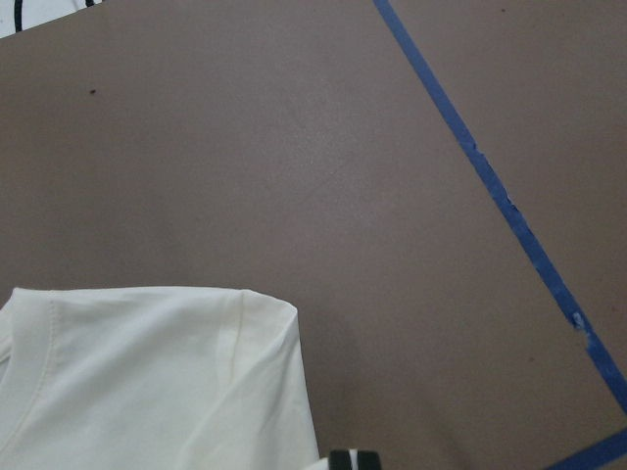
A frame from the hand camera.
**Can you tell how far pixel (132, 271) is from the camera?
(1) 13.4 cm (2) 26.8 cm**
2

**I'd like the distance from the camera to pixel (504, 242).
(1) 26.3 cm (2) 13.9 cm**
1

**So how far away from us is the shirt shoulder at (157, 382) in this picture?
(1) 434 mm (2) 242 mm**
2

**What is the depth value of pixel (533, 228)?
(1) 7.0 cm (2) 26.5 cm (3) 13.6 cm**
2

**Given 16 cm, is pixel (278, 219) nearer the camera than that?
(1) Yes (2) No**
2

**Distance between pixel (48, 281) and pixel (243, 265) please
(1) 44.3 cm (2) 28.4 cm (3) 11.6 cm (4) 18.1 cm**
3

